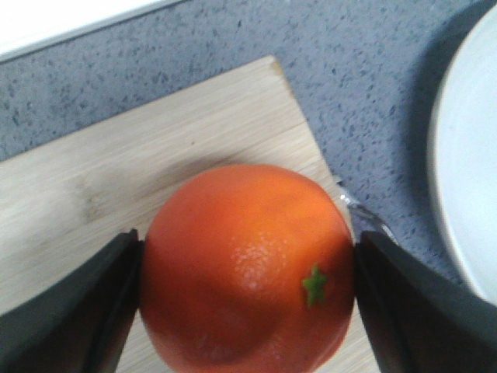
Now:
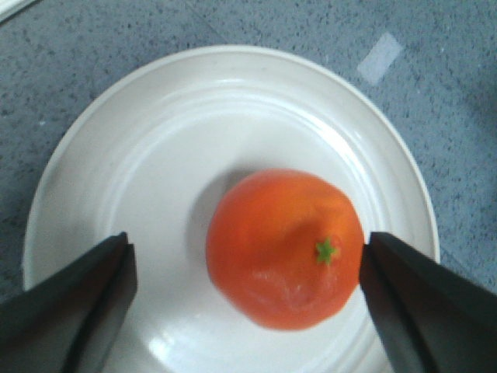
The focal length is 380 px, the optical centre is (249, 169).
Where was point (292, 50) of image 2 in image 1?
out of view
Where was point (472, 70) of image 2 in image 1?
out of view
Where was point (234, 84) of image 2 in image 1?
out of view
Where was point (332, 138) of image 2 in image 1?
out of view
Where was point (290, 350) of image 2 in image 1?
out of view
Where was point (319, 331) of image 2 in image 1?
out of view
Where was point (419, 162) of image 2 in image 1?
out of view
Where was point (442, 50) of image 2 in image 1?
out of view
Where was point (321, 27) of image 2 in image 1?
out of view
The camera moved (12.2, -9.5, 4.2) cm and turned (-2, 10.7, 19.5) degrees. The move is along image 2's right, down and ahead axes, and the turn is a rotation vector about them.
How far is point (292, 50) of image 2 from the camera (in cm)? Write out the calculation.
In image 1: out of view, so can't triangulate
Depth by eye ≈ 23.5 cm
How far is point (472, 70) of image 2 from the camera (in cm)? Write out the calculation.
In image 1: out of view, so can't triangulate
Depth by eye ≈ 28.2 cm
